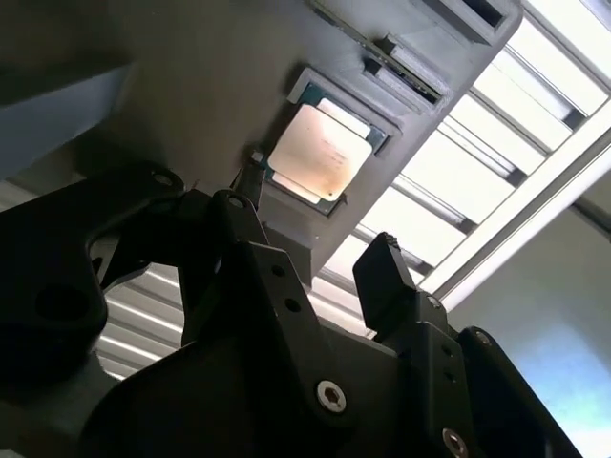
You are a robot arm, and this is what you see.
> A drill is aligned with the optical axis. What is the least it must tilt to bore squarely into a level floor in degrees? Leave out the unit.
33
